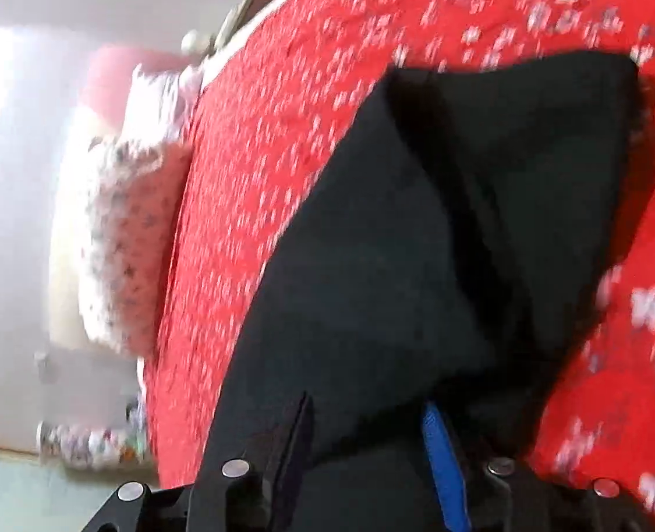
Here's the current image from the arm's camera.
Depth-wise, of pixel x=180, y=461 and pixel x=92, y=428, the nearer is pixel x=180, y=461.
Depth-wise, of pixel x=74, y=180 and pixel x=305, y=176, the nearer is pixel x=305, y=176.
Depth-wise, of pixel x=553, y=159 and pixel x=445, y=230, the nearer is pixel x=553, y=159.
